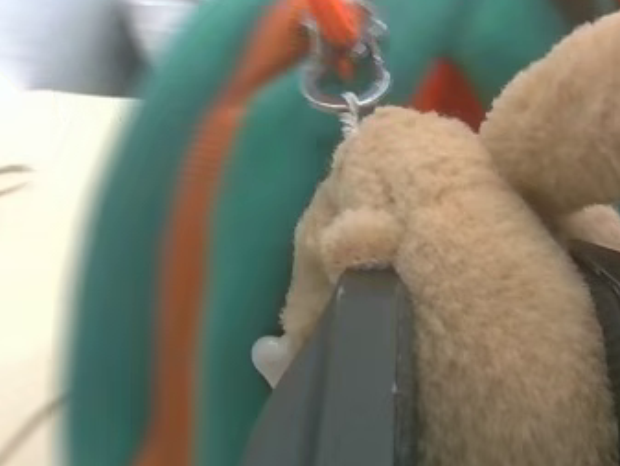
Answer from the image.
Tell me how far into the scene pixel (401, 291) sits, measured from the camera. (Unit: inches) 3.1in.
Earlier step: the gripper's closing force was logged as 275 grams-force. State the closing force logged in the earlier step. 275 grams-force
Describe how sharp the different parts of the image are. The nearby tan fabric is fairly clear, while the left side and background are blurred.
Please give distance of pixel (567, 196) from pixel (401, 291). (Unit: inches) 0.9in.
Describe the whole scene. A tan, fuzzy plush item with a metal clasp at its top is close to the camera, with dark grey gripper parts next to it. Behind it is a blurred teal object with an orange stripe, and a pale surface is visible on the left.
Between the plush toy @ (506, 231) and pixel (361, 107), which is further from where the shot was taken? Pixel (361, 107).
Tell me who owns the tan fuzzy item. Can't tell from the photo.
